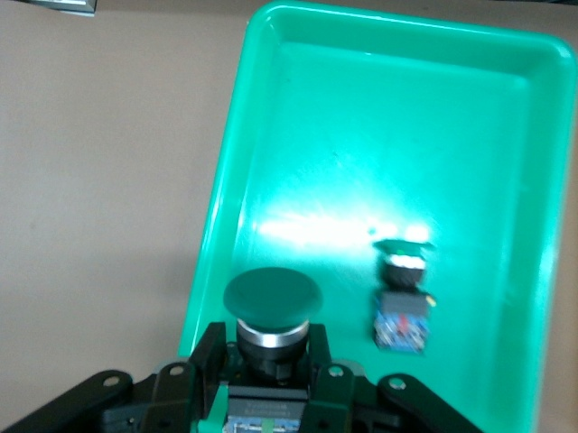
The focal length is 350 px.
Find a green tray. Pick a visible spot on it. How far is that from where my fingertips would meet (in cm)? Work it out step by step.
Where the fingertips would meet: pixel (268, 345), depth ≈ 16.4 cm
Green tray: pixel (377, 125), depth ≈ 28.6 cm
Ahead = object depth − fingertip depth = 28.6 − 16.4 = 12.2 cm
Right of the fingertips ≈ 8.2 cm
Down from the fingertips ≈ -13.5 cm
Straight-line distance = √(ahead² + right² + down²) = √(12.2² + 8.2² + (-13.5)²) = 20.0 cm
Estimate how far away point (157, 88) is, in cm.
30.0
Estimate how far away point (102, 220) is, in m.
0.292
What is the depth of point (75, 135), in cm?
30.0
